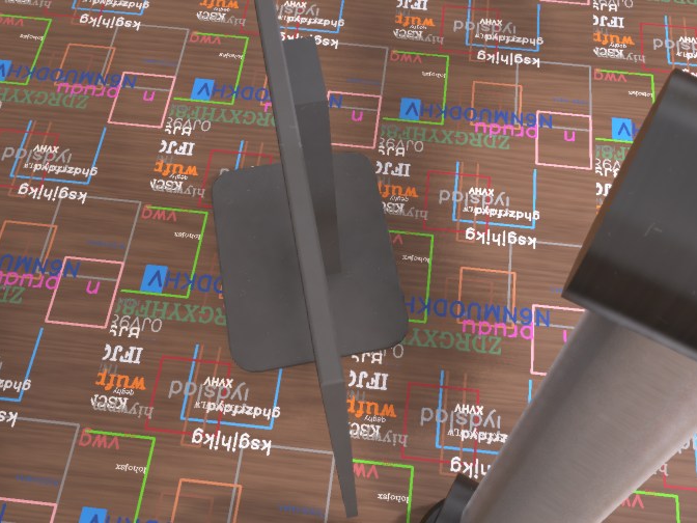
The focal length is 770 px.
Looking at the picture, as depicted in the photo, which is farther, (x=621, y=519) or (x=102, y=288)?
(x=102, y=288)

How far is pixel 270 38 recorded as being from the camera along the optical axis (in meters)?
0.306

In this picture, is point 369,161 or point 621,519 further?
point 369,161

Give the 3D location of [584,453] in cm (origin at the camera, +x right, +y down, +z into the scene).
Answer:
(10.4, 8.5, 33.4)

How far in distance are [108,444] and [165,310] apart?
0.133m

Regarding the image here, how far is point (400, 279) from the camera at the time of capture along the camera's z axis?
2.466 feet

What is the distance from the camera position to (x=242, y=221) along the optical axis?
0.772m

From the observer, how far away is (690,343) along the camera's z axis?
0.240m

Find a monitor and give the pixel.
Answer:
(271, 252)

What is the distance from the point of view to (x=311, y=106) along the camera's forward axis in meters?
0.505

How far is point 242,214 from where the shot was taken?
0.776 metres

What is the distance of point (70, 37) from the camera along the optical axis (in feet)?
2.927

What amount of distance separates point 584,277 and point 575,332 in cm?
9.1

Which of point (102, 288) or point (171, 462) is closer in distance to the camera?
point (171, 462)

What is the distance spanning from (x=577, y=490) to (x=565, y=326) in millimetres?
385

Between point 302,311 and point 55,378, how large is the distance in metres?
0.234

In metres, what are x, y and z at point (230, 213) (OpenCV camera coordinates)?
(-0.118, -0.049, 0.777)

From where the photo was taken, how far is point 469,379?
0.707m
